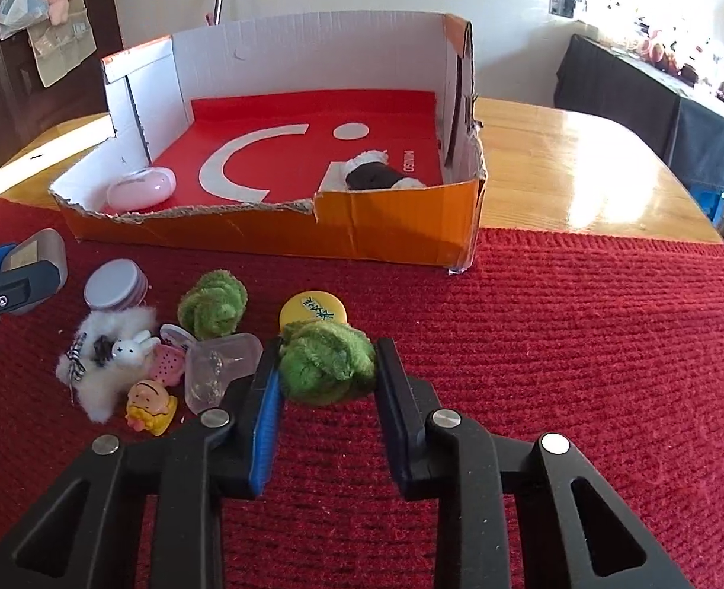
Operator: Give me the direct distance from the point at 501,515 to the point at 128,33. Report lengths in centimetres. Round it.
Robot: Around 193 cm, point to point.
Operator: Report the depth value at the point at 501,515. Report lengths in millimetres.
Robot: Roughly 54 mm from the viewpoint.
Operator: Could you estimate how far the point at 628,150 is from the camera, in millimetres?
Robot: 324 mm from the camera.
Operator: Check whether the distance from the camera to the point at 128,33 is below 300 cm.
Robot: Yes.
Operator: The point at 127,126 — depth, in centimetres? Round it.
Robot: 25 cm or so.
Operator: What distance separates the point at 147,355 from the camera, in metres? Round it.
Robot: That's 0.14 m.
